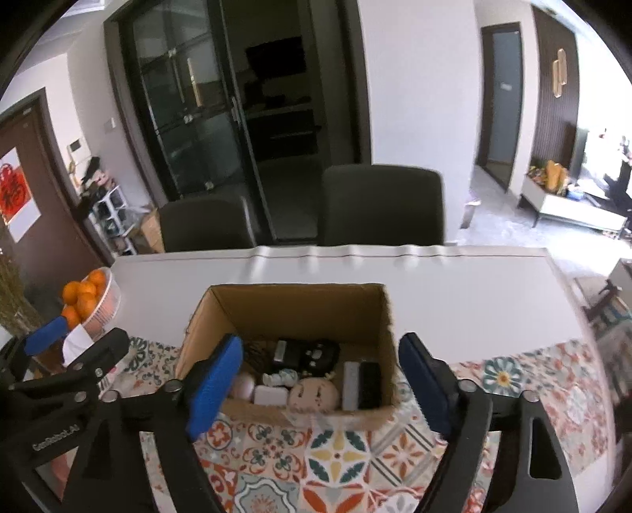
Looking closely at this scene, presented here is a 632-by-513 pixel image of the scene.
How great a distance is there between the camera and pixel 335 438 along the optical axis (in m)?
0.28

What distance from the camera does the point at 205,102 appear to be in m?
1.09

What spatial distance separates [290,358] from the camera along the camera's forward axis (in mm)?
345

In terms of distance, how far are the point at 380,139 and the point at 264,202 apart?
0.89 meters

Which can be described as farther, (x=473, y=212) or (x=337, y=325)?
(x=473, y=212)

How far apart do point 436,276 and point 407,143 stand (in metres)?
0.95

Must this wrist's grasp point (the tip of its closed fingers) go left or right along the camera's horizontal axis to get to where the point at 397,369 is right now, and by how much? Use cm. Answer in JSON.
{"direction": "right", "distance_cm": 7.0}

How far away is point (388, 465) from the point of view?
24.3 centimetres

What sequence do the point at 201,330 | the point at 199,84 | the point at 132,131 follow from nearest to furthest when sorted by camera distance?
the point at 201,330
the point at 199,84
the point at 132,131

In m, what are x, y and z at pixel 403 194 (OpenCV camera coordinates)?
(0.242, -0.221, 0.643)

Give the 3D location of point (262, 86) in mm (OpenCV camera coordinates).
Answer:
(-716, -2357, 2369)

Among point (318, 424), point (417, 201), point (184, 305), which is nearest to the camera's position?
point (318, 424)

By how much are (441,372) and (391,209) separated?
0.65 m

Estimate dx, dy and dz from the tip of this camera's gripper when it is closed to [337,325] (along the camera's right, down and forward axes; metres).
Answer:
(0.025, 0.039, 0.207)

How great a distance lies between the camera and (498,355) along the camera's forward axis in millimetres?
322

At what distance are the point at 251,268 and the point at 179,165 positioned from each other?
1413mm

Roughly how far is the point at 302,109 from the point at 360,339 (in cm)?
308.7

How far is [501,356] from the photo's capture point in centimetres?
31.9

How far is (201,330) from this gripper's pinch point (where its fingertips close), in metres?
0.22

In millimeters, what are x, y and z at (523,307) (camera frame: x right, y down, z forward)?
(428, 75, 373)

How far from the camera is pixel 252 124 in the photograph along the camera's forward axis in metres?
2.73

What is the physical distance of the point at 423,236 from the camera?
26.44 inches

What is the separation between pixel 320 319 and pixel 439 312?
235 millimetres

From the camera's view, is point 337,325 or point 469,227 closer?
point 337,325

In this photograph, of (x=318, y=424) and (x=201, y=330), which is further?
(x=201, y=330)

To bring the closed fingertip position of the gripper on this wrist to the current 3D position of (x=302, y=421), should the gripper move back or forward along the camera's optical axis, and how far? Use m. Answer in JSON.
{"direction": "forward", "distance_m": 0.095}

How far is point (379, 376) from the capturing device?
317mm
